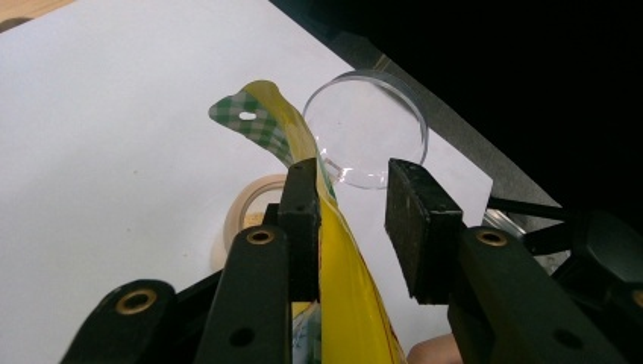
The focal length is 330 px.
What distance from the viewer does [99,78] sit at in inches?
11.91

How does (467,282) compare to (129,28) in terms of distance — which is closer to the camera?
(467,282)

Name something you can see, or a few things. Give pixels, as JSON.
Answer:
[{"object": "bag", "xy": [346, 273]}]

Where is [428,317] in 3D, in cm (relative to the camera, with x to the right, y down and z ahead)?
(11.0, 14.0, 33.9)

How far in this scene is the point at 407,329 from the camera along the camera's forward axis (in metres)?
0.324

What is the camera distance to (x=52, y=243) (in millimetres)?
240

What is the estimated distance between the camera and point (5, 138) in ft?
0.833

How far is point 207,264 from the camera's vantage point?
10.86 inches

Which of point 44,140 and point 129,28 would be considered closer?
point 44,140

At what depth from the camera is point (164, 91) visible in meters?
0.323

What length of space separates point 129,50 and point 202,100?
85 millimetres

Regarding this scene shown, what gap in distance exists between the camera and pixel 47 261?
234 mm

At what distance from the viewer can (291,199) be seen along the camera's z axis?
8.5cm

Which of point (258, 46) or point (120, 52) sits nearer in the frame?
point (120, 52)

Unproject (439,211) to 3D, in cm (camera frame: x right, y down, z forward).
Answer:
(2.7, 0.7, 7.6)

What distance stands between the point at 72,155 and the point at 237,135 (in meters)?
0.139

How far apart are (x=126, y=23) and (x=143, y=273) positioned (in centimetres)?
25.6

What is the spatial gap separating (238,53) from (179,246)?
22.8cm
